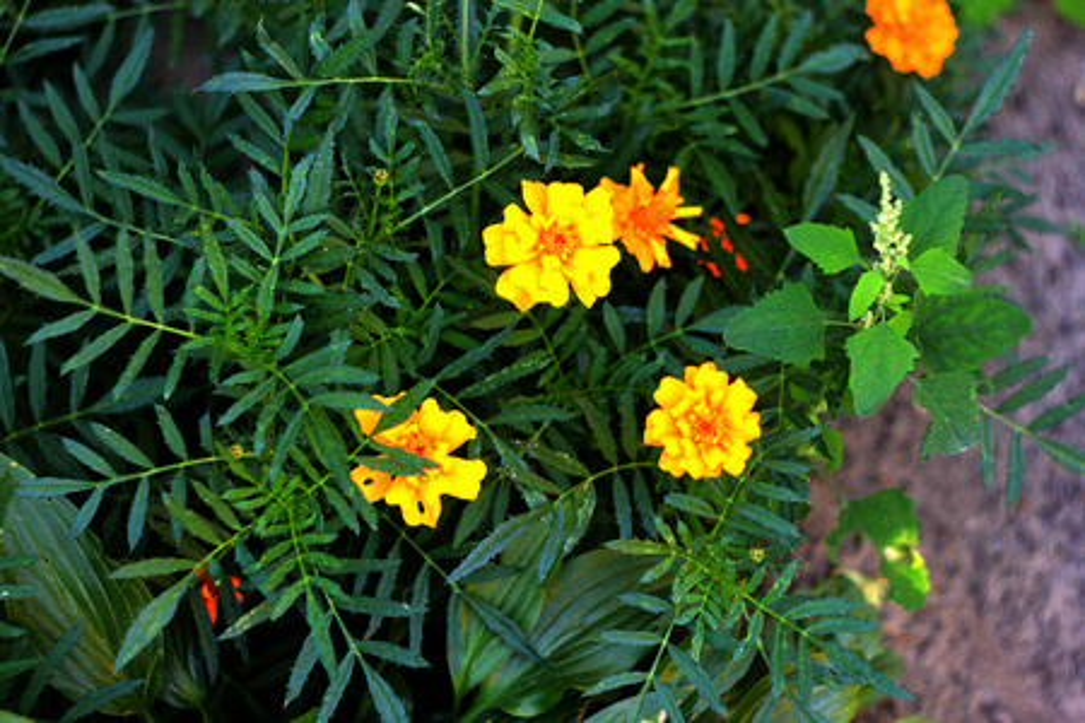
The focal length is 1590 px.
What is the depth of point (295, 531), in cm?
51.8
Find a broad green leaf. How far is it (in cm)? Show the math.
Position in the image: (965, 328)
Opposite edges: (912, 336), (1030, 321)
Apparent size = √((1030 - 912)² + (336 - 321)²) = 119 px
True size ≈ 3.9 cm
Distance from the camera = focal length · true size / apparent size = 1590 · 3.9 / 119 = 52.1 cm
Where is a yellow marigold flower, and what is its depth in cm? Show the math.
Position in the image: (430, 447)
Opposite edges: (355, 413), (473, 497)
Apparent size = √((473 - 355)² + (497 - 413)²) = 145 px
True size ≈ 4.7 cm
Distance from the camera = focal length · true size / apparent size = 1590 · 4.7 / 145 = 51.5 cm
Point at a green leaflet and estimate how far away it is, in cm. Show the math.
Position in the image: (888, 541)
Opposite edges: (861, 500), (924, 601)
Apparent size = √((924 - 861)² + (601 - 500)²) = 119 px
True size ≈ 4.9 cm
Distance from the camera = focal length · true size / apparent size = 1590 · 4.9 / 119 = 65.5 cm
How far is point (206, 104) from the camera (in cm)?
66.0
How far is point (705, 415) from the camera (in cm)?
52.6
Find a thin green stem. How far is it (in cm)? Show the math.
Position in the image: (459, 191)
Opposite edges: (394, 230), (522, 150)
Apparent size = √((522 - 394)² + (230 - 150)²) = 151 px
True size ≈ 5.1 cm
Distance from the camera = focal length · true size / apparent size = 1590 · 5.1 / 151 = 53.7 cm
